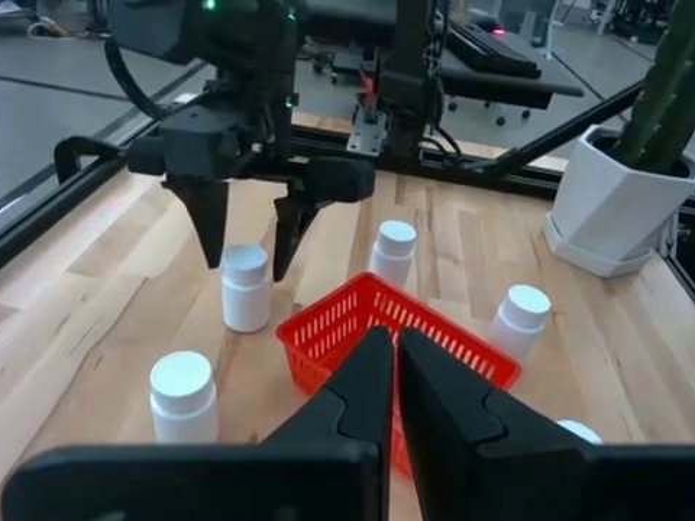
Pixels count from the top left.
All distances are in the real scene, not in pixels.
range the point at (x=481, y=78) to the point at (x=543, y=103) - 6.2 in.
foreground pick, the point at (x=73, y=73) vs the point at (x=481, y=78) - The point at (x=481, y=78).
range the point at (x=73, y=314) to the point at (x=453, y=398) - 16.6 in.
